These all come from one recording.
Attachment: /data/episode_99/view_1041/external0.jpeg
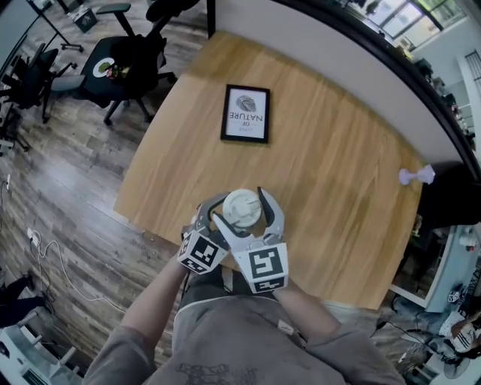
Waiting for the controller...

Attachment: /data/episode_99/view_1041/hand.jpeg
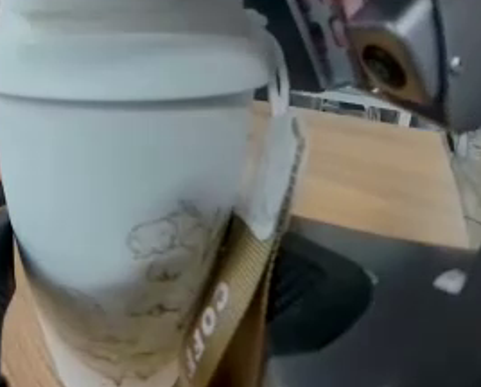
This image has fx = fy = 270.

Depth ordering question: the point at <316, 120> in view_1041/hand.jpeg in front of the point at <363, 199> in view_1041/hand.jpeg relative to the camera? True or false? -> false
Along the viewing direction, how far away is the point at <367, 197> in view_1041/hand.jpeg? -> Maybe 41.0cm.
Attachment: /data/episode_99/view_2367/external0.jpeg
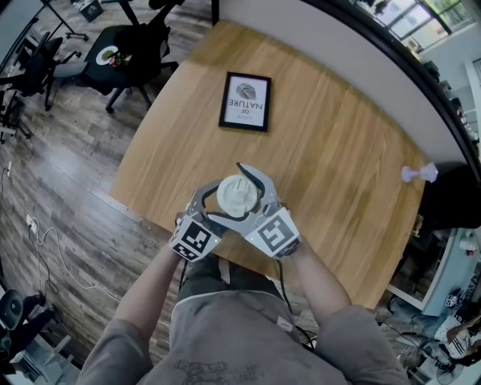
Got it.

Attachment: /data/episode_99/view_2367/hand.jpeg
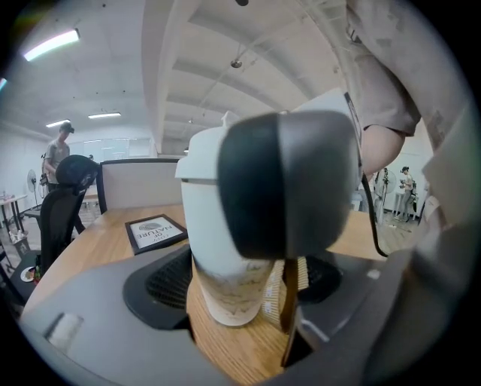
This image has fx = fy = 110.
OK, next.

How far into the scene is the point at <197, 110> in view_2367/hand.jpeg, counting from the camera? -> It's 412.2cm away.
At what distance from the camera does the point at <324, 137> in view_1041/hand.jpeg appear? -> That's 63.6cm.
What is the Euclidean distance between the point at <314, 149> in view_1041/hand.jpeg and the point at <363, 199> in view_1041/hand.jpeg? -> I get 18.1cm.
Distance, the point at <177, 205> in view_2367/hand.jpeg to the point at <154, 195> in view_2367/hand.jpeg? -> ~14.1cm
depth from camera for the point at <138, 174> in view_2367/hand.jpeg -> I'd estimate 48.3cm.
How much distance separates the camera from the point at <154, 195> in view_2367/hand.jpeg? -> That's 54.8cm.
